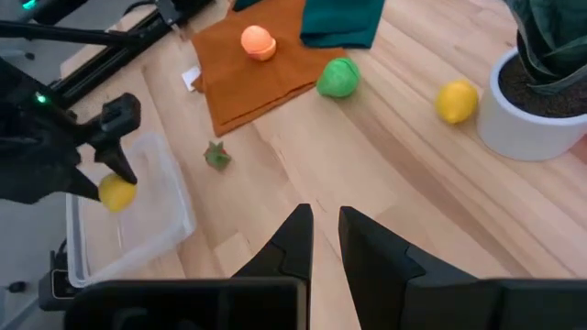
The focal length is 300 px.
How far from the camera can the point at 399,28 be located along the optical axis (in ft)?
1.44

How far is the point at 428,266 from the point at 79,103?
78.4cm

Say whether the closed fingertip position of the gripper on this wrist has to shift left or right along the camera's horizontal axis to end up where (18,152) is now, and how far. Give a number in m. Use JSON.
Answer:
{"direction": "left", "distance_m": 0.242}

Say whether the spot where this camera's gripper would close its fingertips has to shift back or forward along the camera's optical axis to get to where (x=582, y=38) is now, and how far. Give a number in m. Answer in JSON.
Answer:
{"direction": "forward", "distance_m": 0.088}

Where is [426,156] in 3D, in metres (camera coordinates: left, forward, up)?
(-0.160, 0.349, 0.014)

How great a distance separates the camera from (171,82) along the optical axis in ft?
1.86

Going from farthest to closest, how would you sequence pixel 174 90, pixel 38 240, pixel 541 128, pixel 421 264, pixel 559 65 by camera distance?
pixel 38 240 → pixel 174 90 → pixel 541 128 → pixel 559 65 → pixel 421 264

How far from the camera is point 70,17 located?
862 mm

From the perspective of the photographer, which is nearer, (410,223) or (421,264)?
(421,264)

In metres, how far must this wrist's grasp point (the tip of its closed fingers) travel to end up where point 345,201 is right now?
0.26

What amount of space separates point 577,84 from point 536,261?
0.532 feet

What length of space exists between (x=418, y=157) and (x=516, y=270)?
0.479ft

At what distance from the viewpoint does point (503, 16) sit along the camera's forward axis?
39.0 centimetres

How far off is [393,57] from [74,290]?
552 mm

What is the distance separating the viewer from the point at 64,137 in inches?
11.30

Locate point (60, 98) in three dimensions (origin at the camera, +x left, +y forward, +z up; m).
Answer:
(0.502, 0.642, 0.152)

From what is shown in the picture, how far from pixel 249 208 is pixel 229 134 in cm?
13.1

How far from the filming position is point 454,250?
0.986 feet

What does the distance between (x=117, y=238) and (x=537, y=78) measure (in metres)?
0.55

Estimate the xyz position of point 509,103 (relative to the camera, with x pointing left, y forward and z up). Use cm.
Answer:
(-20.1, 27.1, 6.0)

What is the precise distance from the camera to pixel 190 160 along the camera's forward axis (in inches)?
18.46

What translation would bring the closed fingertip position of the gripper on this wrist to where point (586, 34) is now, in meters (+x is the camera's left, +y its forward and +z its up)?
(-0.192, 0.095, 0.110)

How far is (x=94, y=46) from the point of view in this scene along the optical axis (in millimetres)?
723

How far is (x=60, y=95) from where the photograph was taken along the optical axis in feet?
2.14

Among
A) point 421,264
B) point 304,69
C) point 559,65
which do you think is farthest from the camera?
point 304,69

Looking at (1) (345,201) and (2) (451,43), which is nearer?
(1) (345,201)

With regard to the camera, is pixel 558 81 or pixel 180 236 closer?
pixel 558 81
